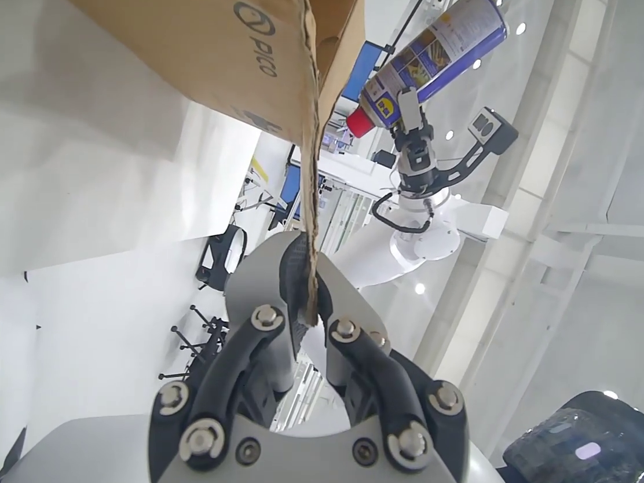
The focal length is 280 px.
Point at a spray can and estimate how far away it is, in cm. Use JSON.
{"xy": [472, 26], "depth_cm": 26.7}
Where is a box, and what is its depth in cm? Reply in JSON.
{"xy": [227, 26], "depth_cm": 12.7}
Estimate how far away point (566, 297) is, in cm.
413.1
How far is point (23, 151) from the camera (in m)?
0.168
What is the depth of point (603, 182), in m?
3.859
